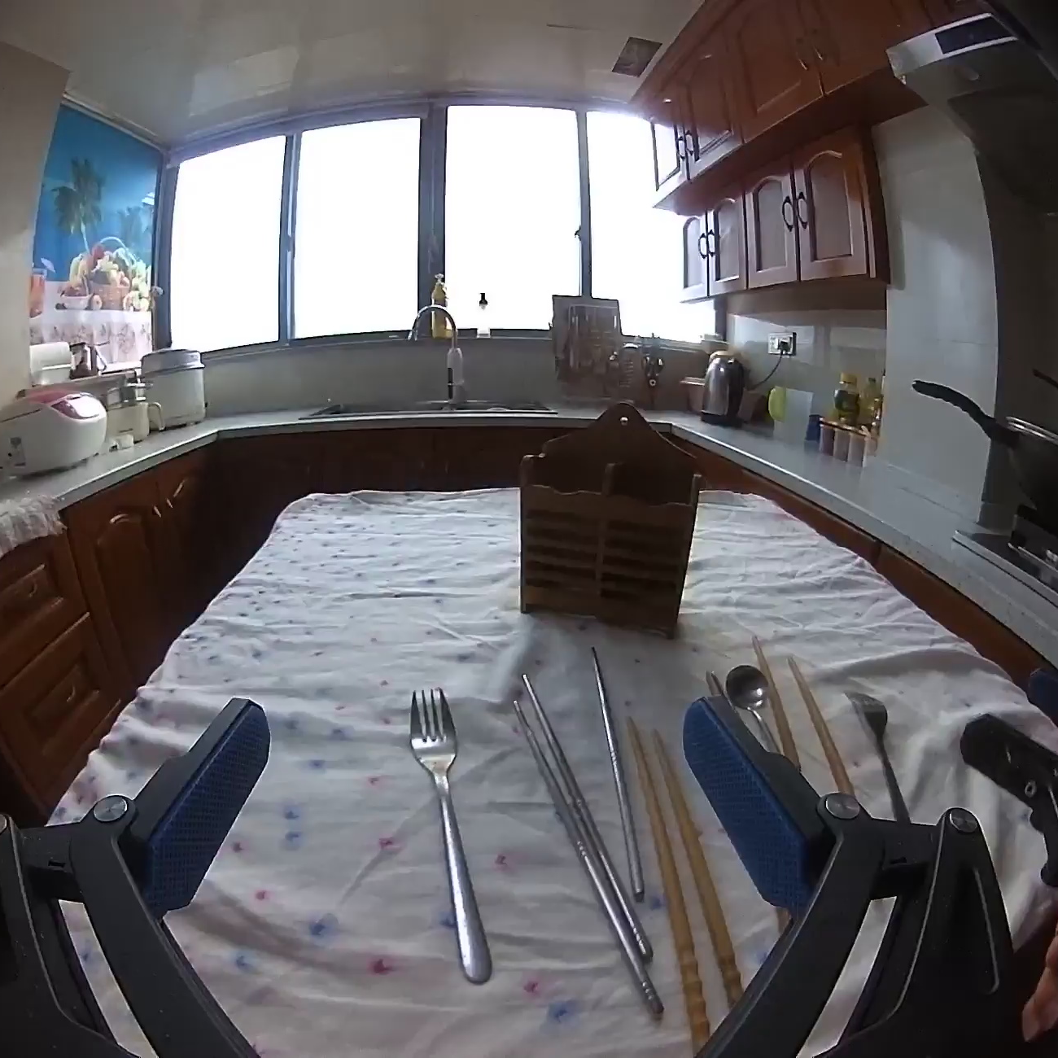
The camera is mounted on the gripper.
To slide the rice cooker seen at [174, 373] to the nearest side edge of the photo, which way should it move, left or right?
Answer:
Left.
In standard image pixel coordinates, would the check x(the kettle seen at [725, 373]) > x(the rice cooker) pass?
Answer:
Yes.
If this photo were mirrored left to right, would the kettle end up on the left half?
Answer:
Yes.
